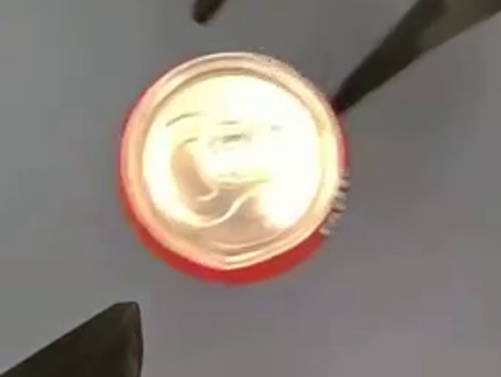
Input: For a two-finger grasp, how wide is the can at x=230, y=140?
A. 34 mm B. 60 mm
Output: B
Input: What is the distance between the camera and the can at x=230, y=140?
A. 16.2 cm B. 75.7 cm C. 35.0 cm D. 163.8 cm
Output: A
